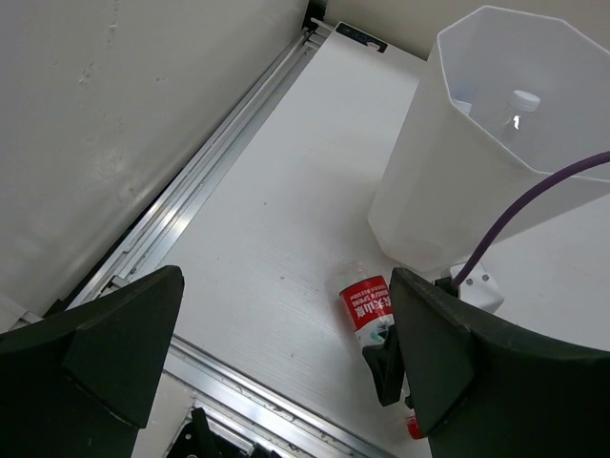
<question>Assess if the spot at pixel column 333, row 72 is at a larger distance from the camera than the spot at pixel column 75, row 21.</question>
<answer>Yes</answer>
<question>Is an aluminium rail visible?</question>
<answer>Yes</answer>
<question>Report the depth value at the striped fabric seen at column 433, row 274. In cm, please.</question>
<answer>Not visible</answer>
